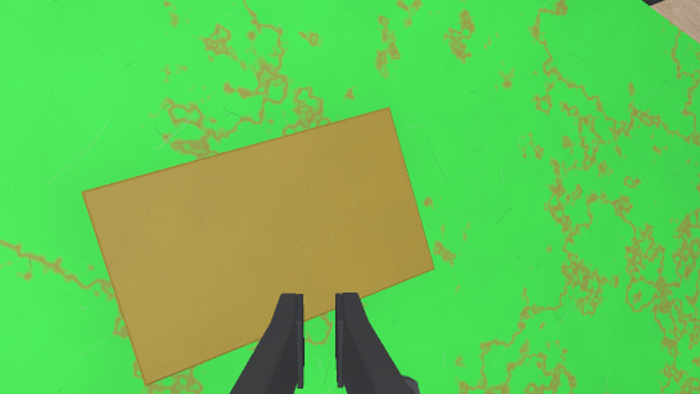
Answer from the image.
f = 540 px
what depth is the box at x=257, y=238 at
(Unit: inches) Roughly 8.1 in.
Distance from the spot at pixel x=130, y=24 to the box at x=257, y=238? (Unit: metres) Straight line: 0.105 m.
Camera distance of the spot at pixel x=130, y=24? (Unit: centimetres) It's roughly 22.2 cm from the lens.
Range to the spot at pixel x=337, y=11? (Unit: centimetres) Approximately 25.8 cm.
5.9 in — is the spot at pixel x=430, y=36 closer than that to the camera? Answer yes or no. no
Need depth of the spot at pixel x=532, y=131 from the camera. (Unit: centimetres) The spot at pixel x=532, y=131 sits about 30.1 cm away.
